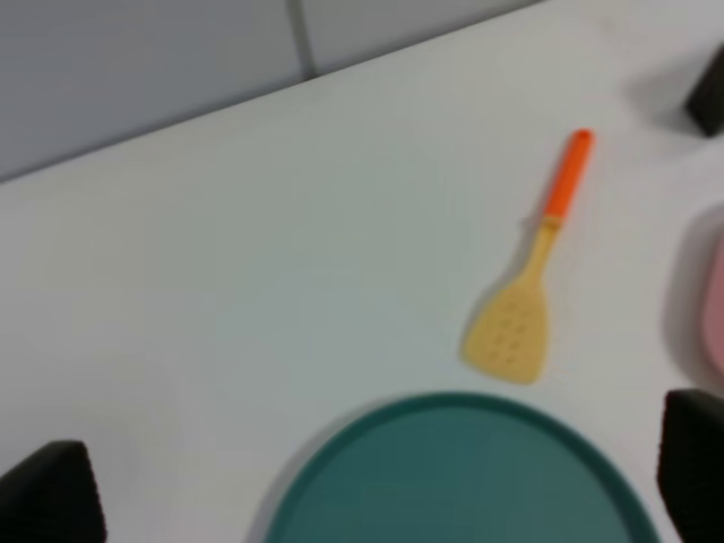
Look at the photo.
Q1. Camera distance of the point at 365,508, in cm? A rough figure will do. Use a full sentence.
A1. The point at 365,508 lies at roughly 40cm from the camera.

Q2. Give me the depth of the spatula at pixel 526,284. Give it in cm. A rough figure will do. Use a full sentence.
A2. The depth of the spatula at pixel 526,284 is 45cm.

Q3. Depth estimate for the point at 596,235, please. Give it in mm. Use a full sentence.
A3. The point at 596,235 appears at a camera distance of 460mm.

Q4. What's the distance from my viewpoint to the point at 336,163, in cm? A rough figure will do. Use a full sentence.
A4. The point at 336,163 has a depth from the camera of 50cm.

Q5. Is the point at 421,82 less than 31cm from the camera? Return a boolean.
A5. False

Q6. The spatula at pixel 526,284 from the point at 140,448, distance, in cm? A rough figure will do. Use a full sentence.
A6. The distance from the spatula at pixel 526,284 to the point at 140,448 is 27cm.

